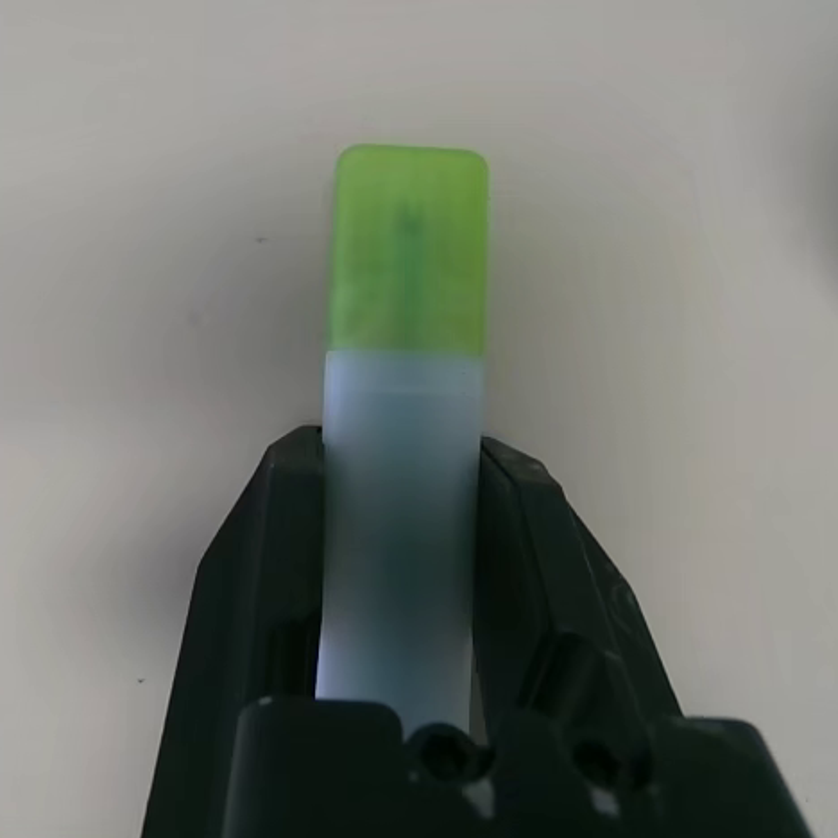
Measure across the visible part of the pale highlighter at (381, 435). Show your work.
Actual size ≈ 2.4 cm
Edges: (322, 433), (481, 439)
Apparent size = √((481 - 322)² + (439 - 433)²) = 159 px
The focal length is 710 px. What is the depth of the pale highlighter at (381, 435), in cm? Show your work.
Distance = focal length · actual size / apparent size = 710 · 2.4 / 159 = 10.7 cm
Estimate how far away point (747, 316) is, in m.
0.117
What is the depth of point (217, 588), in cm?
8.5
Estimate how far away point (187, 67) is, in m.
0.128
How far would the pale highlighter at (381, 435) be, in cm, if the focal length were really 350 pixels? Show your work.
Distance = focal length · actual size / apparent size = 350 · 2.4 / 159 = 5.3 cm
